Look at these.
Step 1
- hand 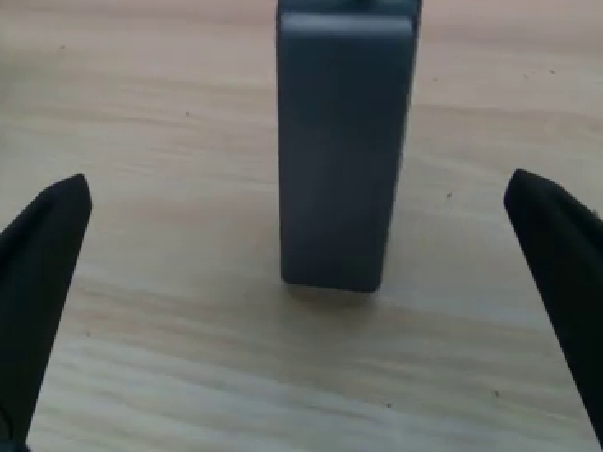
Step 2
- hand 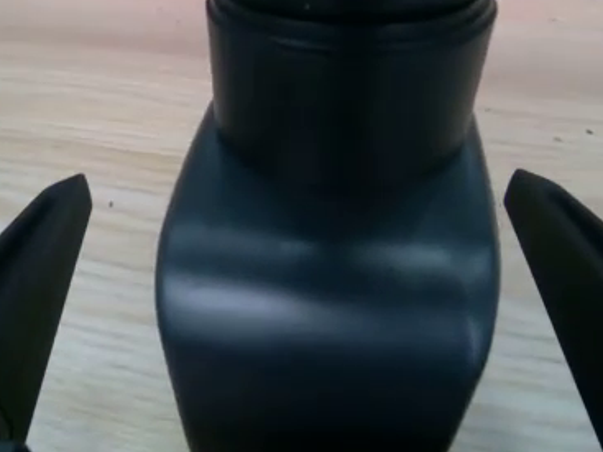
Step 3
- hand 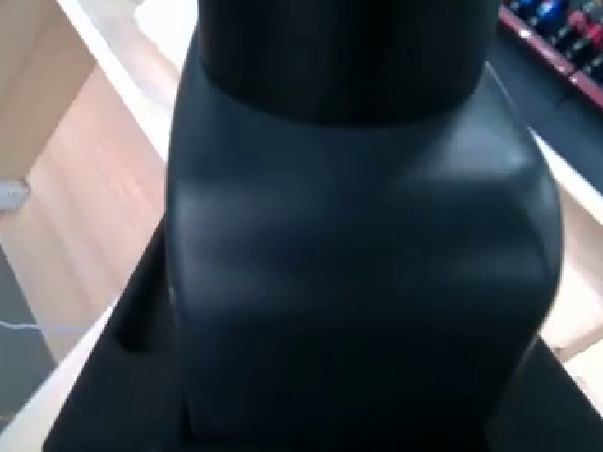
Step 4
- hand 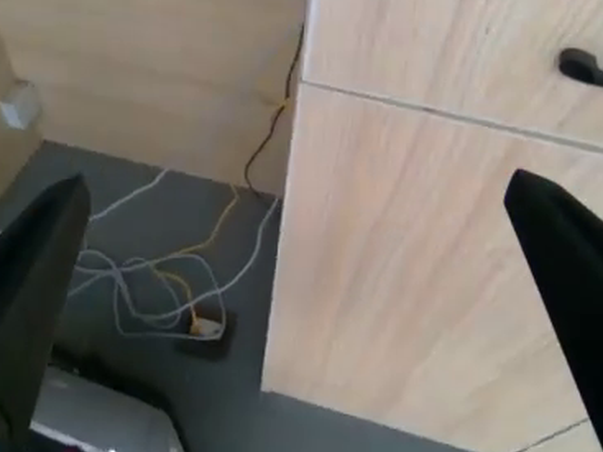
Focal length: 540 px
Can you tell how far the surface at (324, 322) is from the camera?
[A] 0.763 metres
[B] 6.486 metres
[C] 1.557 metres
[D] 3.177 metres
A
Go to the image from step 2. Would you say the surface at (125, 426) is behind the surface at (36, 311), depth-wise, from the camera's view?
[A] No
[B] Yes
B
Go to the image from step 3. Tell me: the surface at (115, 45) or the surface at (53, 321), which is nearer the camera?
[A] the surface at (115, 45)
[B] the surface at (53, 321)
A
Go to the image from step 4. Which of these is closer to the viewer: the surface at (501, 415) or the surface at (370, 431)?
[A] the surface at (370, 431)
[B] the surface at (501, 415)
B
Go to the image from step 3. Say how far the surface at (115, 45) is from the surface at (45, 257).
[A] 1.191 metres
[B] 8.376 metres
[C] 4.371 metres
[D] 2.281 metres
A
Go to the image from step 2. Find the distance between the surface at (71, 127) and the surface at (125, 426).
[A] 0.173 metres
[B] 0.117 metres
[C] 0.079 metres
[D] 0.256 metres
A
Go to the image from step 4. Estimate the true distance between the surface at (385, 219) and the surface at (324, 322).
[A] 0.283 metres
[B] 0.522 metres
A
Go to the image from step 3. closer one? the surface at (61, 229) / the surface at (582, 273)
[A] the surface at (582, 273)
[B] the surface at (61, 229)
A
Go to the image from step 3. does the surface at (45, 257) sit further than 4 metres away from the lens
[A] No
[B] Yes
A
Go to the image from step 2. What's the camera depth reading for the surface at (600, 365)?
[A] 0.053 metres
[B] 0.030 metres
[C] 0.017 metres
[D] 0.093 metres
D
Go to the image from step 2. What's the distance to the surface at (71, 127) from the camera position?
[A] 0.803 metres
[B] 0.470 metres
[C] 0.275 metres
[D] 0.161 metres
C
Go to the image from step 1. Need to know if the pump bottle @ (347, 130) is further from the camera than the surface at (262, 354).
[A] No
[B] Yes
A
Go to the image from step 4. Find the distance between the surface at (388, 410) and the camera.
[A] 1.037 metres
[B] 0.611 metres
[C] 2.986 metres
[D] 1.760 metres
A
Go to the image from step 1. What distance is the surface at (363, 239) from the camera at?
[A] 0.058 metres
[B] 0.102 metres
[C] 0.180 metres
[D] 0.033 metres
C
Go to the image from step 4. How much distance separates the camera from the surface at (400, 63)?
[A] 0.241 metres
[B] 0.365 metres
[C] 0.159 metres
B
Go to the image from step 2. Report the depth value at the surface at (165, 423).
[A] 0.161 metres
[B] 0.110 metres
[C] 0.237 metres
A
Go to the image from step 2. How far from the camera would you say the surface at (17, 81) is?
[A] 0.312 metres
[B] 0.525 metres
A
